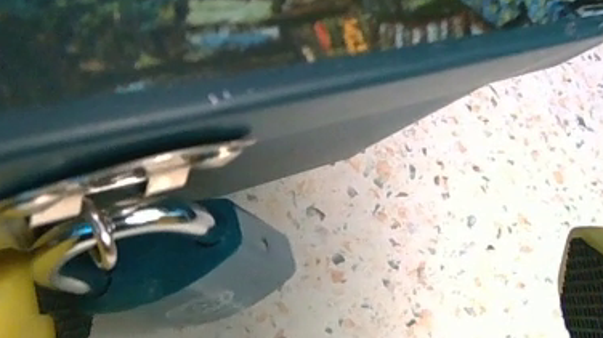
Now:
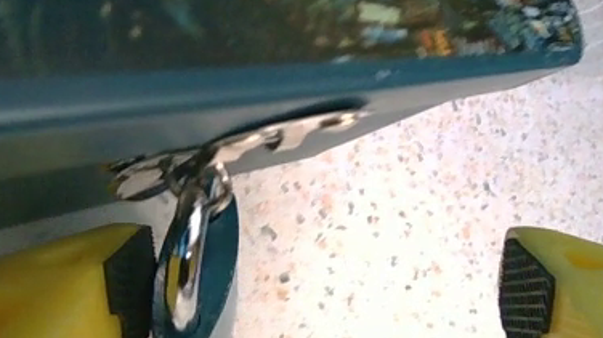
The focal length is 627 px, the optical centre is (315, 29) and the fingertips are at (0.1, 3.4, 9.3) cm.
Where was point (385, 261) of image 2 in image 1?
[460, 223]
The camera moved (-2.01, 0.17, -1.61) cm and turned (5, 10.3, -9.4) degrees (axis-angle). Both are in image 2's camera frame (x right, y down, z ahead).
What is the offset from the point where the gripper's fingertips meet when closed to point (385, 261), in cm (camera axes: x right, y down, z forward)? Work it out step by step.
In image 1: (460, 223)
Lens distortion: small
Without the rotation = (460, 223) rotated by (-5, -10.3, 9.4) degrees = (310, 292)
Parallax in x = 310 − 385 = -75 px
Pixels from centre = 310 − 315 = -5 px
Depth = (focal length × move right − pixels from centre × move ahead) ÷ parallax = (627 × (-2.01) − (-5) × (-1.61)) ÷ (-75) = (-1260.27 − 8.05) ÷ (-75) = -1268.32 ÷ (-75) = 16.9 cm
Right of the camera = (x − centre x) × depth ÷ focal length = (385 − 315) × 16.9 ÷ 627 = 1.9 cm
Down from the camera = (y − centre y) × depth ÷ focal length = (261 − 29) × 16.9 ÷ 627 = 6.3 cm
From the fingertips = (right, down, depth) − fingertips = (1.9, 6.3, 16.9) − (0.1, 3.4, 9.3) = (1.8, 2.9, 7.6) cm
Between the fingers? no
